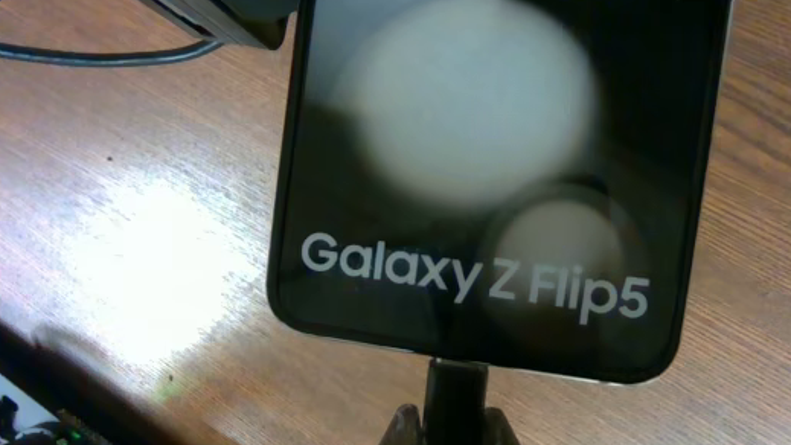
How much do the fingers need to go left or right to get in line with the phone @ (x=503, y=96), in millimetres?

right by 7 mm

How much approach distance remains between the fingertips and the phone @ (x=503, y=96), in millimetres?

11 mm

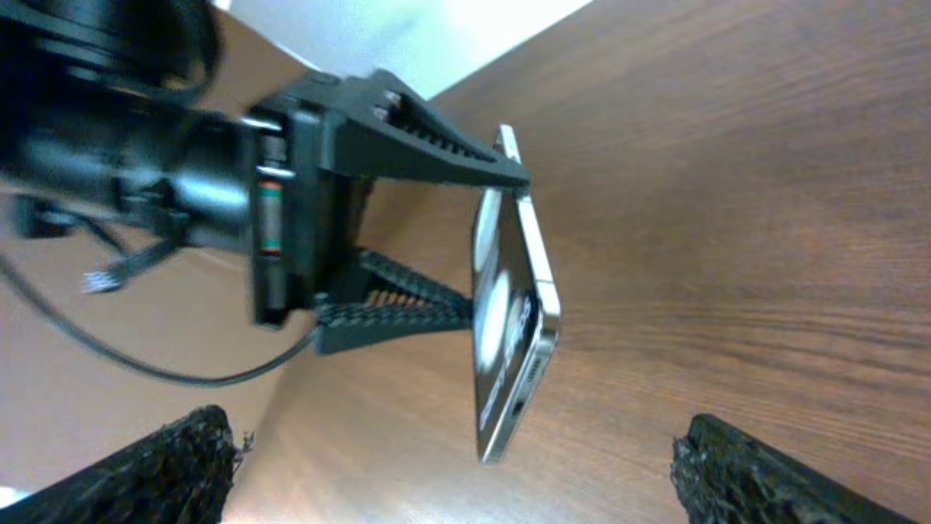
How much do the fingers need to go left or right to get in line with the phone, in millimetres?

right by 16 mm

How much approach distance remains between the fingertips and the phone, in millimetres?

51 mm

